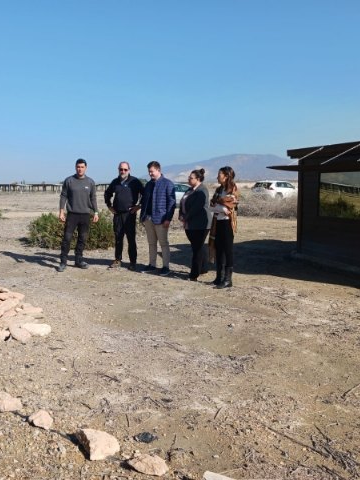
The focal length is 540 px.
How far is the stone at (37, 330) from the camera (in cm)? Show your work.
Endpoints: (19, 327), (51, 328)
Real size ≈ 34.2 cm
Apparent size = sqrt((51 - 19)^2 + (328 - 327)^2) = 32 px
Distance = focal length * real size / apparent size = 540 * 34.2 / 32 = 577.1 cm
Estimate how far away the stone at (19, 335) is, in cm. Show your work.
Endpoints: (9, 329), (32, 339)
Real size ≈ 25.8 cm
Apparent size = sqrt((32 - 9)^2 + (339 - 329)^2) = 25 px
Distance = focal length * real size / apparent size = 540 * 25.8 / 25 = 557.3 cm
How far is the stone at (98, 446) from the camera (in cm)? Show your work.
Endpoints: (79, 443), (119, 443)
Real size ≈ 24.0 cm
Apparent size = 119 - 79 = 40 px
Distance = focal length * real size / apparent size = 540 * 24.0 / 40 = 324.0 cm
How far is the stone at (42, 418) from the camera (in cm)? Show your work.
Endpoints: (27, 419), (53, 420)
Real size ≈ 17.1 cm
Apparent size = sqrt((53 - 27)^2 + (420 - 419)^2) = 26 px
Distance = focal length * real size / apparent size = 540 * 17.1 / 26 = 355.2 cm
